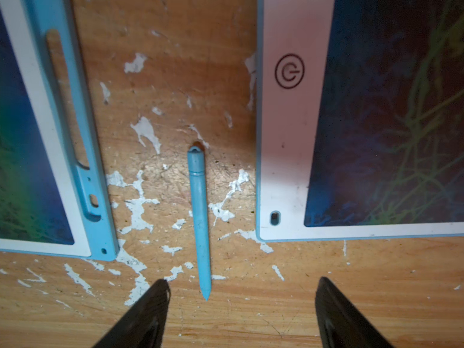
closest to fingertips between the blue stylus located at (196, 163) and the tablet located at (397, 87):
The blue stylus.
